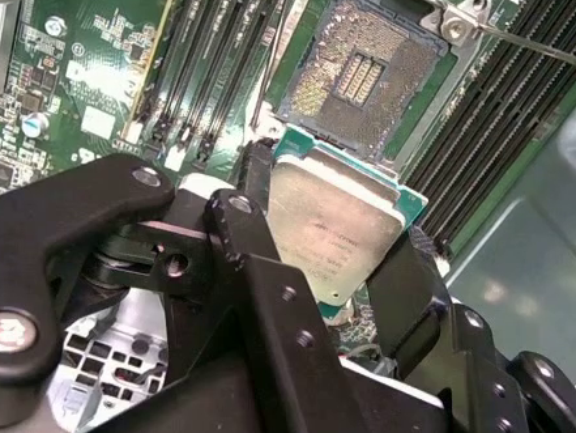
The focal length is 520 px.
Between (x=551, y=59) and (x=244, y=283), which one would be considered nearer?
(x=244, y=283)

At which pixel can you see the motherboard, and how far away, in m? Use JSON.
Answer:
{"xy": [112, 47], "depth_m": 0.217}

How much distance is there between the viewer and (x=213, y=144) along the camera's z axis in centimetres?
23.3

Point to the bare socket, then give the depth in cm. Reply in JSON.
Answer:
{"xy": [359, 66], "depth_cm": 21.6}

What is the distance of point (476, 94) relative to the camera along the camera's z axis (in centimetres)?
22.0

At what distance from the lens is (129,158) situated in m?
0.110

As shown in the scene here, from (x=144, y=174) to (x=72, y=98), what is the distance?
143mm

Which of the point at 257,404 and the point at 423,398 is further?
the point at 423,398

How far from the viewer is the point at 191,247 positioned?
0.107 metres

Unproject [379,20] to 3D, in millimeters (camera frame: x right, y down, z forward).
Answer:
(36, -77, 207)

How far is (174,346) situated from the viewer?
10.6cm

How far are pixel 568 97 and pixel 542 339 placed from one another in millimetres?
105

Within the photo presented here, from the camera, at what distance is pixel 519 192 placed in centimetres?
24.0

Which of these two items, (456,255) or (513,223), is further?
(456,255)

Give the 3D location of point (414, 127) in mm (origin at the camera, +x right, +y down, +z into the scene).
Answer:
(56, -39, 229)

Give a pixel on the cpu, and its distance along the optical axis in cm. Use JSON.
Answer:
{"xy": [331, 225], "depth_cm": 14.9}

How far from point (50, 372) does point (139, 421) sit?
12 mm

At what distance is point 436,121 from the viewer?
0.748 feet

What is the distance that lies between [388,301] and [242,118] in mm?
117

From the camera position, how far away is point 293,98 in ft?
0.729
